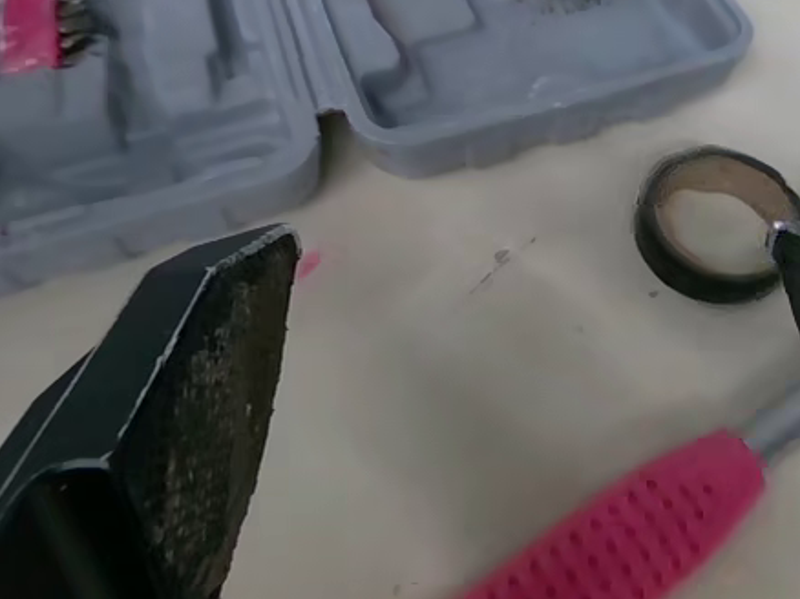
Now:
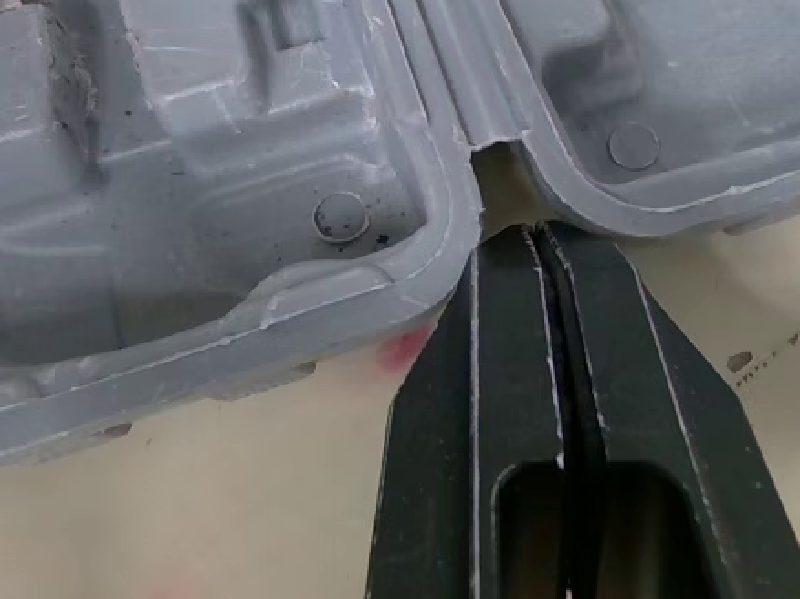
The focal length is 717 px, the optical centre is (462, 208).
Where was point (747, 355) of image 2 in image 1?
[509, 249]
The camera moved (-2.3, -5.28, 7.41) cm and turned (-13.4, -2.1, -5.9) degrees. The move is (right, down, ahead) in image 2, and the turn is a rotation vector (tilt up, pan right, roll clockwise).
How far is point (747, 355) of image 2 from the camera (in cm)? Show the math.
Same point in image 1: (509, 249)
Lens distortion: small
With the camera's turn undone = (509, 249) rotated by (13.4, 2.1, 5.9) degrees = (541, 86)
Disparity in y = 86 − 355 = -269 px
Pixels from centre = 86 − 208 = -122 px
Depth = (focal length × move down − pixels from centre × move ahead) ÷ disparity = (717 × (-5.28) − (-122) × 7.41) ÷ (-269) = (-3785.76 − (-904.02)) ÷ (-269) = -2881.74 ÷ (-269) = 10.7 cm
